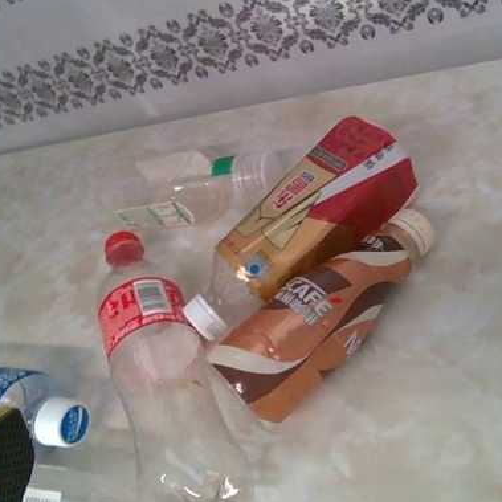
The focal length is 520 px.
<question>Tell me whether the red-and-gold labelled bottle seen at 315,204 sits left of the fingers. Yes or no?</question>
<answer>no</answer>
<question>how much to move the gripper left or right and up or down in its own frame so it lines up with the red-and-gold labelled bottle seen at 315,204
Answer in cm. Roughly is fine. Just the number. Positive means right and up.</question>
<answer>(2, -6)</answer>
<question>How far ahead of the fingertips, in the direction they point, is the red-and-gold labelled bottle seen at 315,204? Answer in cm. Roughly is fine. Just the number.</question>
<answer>24</answer>
